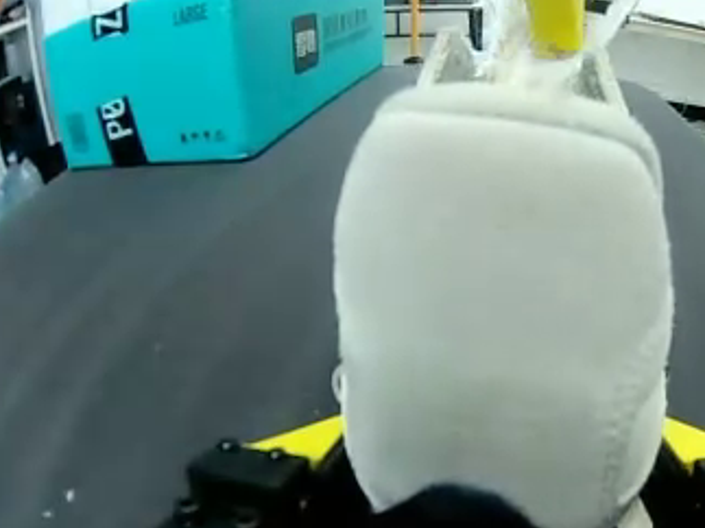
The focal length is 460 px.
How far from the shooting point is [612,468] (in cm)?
5.6

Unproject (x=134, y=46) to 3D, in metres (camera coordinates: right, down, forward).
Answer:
(-0.212, -0.184, 0.349)

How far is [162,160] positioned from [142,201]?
0.262 feet

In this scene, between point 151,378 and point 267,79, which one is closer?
point 151,378

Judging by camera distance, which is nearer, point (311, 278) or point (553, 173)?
point (553, 173)

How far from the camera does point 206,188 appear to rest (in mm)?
348

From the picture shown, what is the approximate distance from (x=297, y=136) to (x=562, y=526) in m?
0.406

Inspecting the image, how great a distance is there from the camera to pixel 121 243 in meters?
0.297

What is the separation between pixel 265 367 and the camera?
18.6 centimetres

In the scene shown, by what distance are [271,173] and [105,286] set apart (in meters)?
0.157

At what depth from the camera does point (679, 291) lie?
0.180 meters

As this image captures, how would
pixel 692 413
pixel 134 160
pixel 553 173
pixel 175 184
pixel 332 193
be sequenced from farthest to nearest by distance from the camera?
pixel 134 160, pixel 175 184, pixel 332 193, pixel 692 413, pixel 553 173

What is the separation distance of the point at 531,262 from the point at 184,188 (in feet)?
1.143

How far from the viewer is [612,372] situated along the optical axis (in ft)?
0.172

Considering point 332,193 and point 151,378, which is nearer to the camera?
point 151,378

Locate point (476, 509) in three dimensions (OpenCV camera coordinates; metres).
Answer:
(0.017, 0.038, 0.062)

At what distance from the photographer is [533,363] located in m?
0.056

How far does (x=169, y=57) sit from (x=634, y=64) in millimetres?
3144

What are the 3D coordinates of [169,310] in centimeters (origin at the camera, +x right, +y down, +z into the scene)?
(-9.8, 2.4, 22.7)

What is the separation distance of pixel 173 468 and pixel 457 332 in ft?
0.459

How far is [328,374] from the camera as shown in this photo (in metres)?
0.178

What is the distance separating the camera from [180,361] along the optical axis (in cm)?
19.6

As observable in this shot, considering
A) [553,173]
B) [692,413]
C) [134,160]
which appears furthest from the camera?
[134,160]
